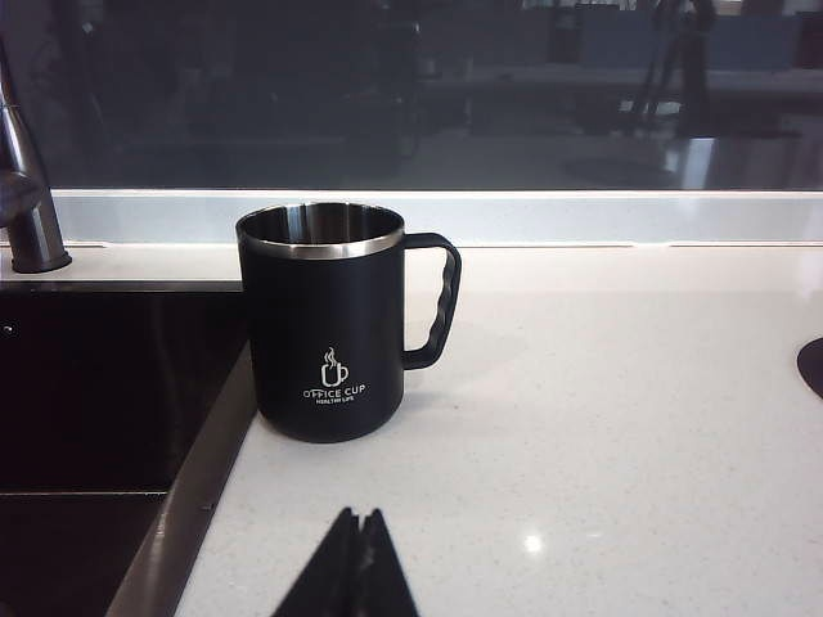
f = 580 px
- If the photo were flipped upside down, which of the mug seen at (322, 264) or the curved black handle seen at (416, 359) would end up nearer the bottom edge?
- The mug
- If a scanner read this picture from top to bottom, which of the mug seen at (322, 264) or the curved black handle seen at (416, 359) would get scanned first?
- The mug
